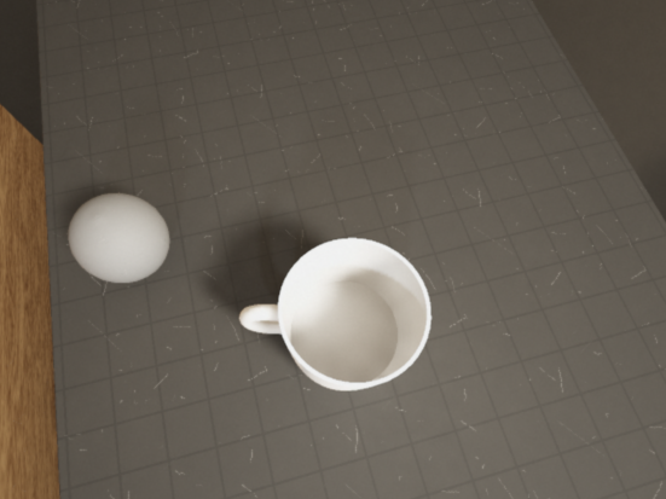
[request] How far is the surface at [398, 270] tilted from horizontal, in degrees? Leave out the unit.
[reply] 90
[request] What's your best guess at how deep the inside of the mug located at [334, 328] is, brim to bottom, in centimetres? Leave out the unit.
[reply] 7.5
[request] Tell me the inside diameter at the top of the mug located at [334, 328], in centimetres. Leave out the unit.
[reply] 8.6
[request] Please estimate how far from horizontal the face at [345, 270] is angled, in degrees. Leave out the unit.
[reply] 89
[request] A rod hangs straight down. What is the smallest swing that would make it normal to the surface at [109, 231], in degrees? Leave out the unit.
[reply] 22
